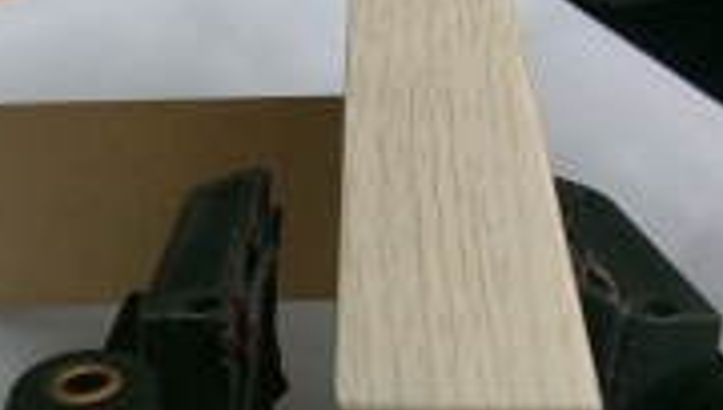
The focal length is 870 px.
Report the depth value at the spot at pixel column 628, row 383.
3.0 inches
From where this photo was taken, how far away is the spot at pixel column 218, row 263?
3.4 inches
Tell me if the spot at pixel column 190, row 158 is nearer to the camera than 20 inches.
Yep
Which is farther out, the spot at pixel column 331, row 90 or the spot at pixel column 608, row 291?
The spot at pixel column 331, row 90
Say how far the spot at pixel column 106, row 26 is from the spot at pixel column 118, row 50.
0.7 inches
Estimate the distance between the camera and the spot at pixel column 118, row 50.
15.0 inches
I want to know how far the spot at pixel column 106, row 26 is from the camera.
15.3 inches
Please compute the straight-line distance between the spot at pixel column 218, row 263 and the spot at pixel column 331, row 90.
13.2 inches
